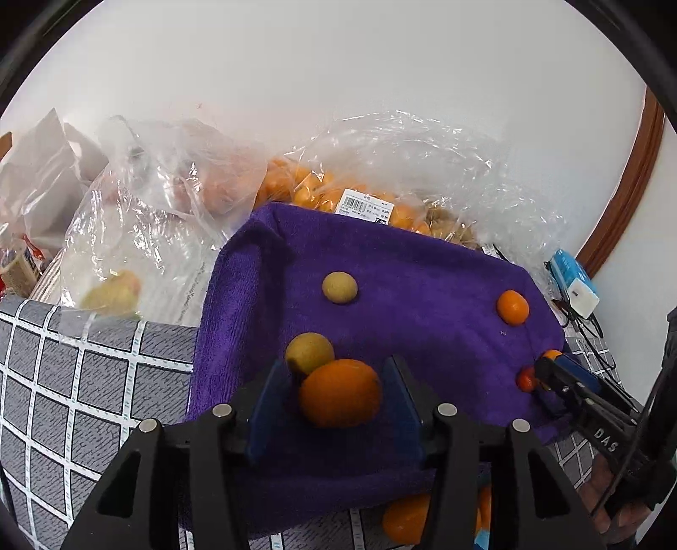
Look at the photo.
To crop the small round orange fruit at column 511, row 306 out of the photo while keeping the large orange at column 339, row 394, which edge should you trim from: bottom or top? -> top
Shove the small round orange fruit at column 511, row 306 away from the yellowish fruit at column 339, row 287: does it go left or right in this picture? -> right
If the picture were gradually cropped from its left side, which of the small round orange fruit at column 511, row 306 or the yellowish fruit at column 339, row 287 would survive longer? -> the small round orange fruit
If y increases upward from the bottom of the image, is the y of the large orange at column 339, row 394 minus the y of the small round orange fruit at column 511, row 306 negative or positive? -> negative
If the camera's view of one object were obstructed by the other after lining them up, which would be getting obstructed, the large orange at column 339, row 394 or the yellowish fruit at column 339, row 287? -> the yellowish fruit
